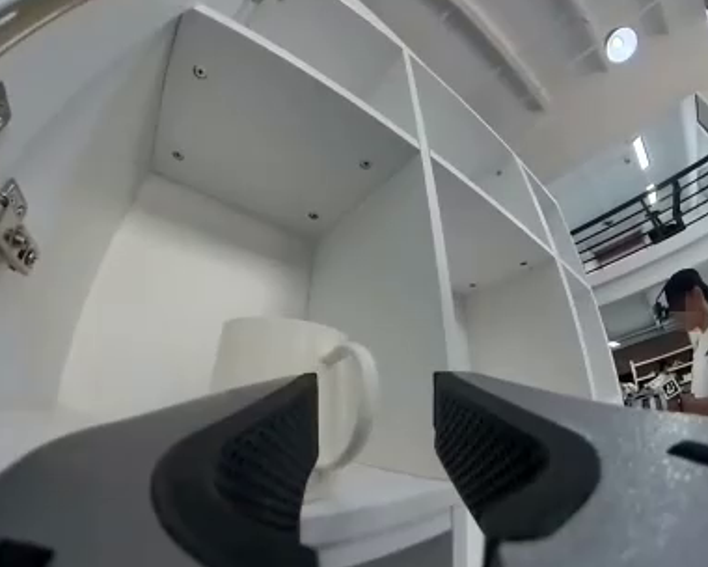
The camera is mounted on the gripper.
> Am I right that the cup @ (276, 347) is closer to the camera than pixel (235, 200), or not? Yes or no?
yes
> hey which is further back, pixel (297, 62) or pixel (136, 69)
pixel (297, 62)
> Compare pixel (558, 110) with pixel (146, 347): which one is closer to the camera?
pixel (146, 347)
> Distance of pixel (472, 45) from the lens?
roughly 116.2 inches
> Less than 55 inches from the camera: is that where pixel (558, 47) is? Yes or no?
no
> How far from the cup @ (276, 347) is pixel (235, 200)?
roughly 11.7 inches
